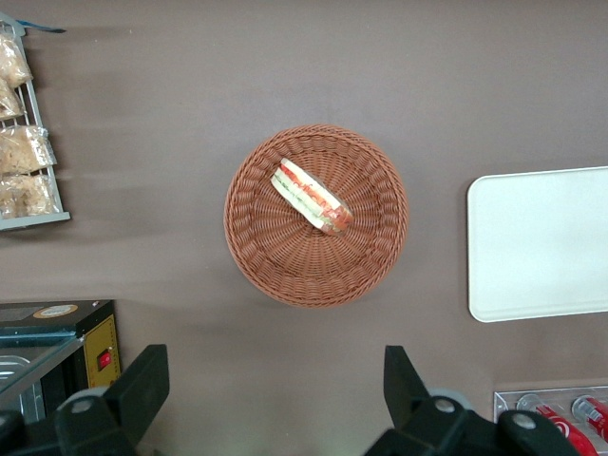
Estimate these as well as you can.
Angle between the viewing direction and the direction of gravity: 7°
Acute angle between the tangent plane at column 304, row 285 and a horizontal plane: 49°
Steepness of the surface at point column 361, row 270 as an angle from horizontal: 48°
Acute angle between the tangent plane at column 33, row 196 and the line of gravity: 78°
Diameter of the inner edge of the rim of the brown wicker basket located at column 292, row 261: 27.4 centimeters
